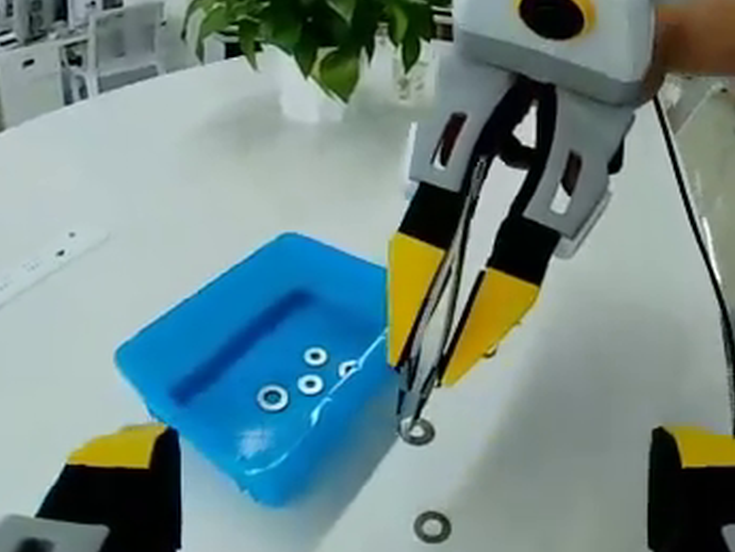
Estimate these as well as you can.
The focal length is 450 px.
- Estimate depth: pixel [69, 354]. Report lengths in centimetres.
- 28.4 cm
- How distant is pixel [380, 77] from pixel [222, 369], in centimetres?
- 88.3 cm
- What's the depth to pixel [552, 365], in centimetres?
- 30.6 cm
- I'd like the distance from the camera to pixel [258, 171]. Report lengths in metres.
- 0.541 m
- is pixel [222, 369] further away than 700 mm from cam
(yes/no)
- no
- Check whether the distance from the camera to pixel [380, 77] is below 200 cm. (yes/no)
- yes
